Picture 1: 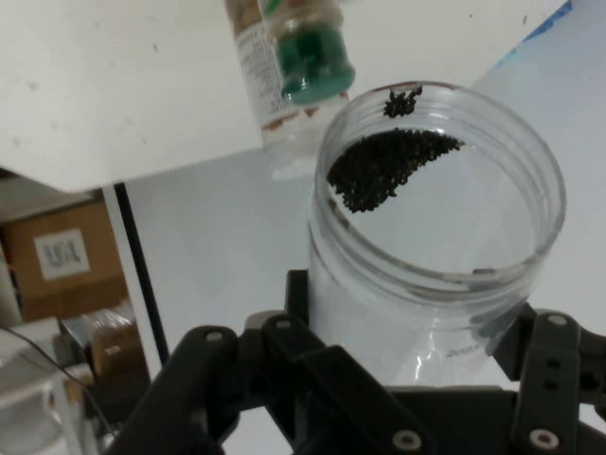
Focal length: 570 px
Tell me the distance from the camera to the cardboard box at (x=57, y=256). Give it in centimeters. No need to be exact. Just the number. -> 127
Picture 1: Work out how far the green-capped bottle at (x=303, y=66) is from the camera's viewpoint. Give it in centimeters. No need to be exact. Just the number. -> 26
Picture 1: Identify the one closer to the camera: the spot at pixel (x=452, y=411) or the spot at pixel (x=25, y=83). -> spot at pixel (x=452, y=411)
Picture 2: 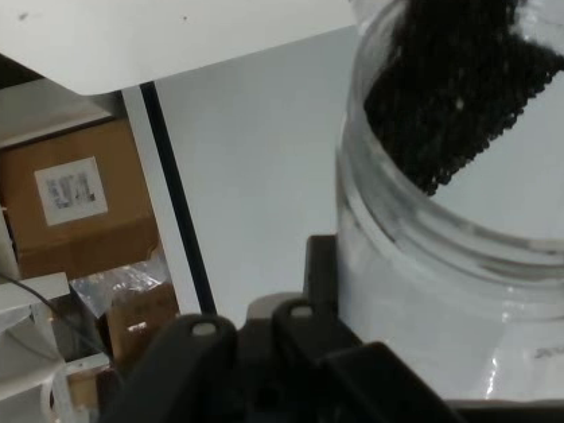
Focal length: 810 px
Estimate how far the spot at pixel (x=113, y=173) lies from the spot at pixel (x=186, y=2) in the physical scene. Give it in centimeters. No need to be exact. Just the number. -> 73
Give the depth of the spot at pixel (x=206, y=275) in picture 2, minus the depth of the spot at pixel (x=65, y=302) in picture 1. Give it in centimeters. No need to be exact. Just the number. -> -20
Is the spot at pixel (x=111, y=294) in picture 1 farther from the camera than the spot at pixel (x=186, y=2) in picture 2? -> yes
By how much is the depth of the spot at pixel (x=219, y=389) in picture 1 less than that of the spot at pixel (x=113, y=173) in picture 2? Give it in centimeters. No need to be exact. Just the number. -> 121
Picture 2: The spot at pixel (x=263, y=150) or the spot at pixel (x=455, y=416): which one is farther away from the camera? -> spot at pixel (x=263, y=150)
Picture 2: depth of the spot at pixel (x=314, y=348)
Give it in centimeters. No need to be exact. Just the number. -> 13
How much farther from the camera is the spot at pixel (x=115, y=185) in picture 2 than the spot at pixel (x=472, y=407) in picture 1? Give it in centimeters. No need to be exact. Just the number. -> 124
